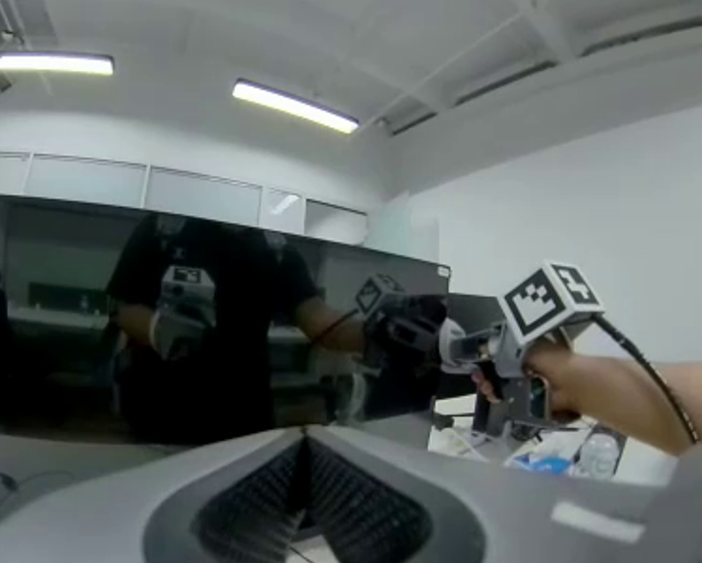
Pixel [310, 224] sits 3.15 m from the camera.
Looking through the camera, pixel [68, 184] is about 1.70 m away.
Pixel [351, 349] has a depth from the camera of 0.31 m.
The distance between the camera and pixel [442, 121] comes out to 3.16 m.
